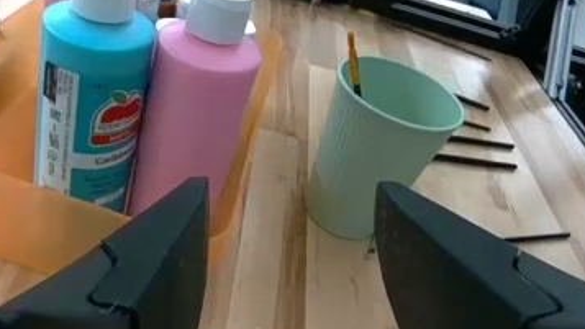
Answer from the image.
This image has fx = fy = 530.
### Which of these two is further from the camera: the taller pink bottle located at (204, 90), pixel (285, 169)?
pixel (285, 169)

### Depth estimate for pixel (402, 110), please.
37.5 centimeters

### From where this photo was taken, how far away is pixel (453, 30)?
76.4 centimeters

### Estimate the distance between the camera and pixel (38, 144).
24.8 centimeters

### Is pixel (40, 117) in front of pixel (420, 292), as seen from the camera? (yes/no)
no

### What's the camera depth reading for pixel (405, 218)?
9.2 centimeters

### Straight-line distance, pixel (420, 292) to the taller pink bottle located at (204, 90)?
16.0 centimeters

